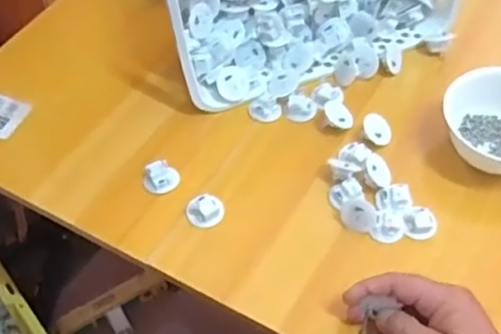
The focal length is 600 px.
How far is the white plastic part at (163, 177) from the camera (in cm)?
55.4
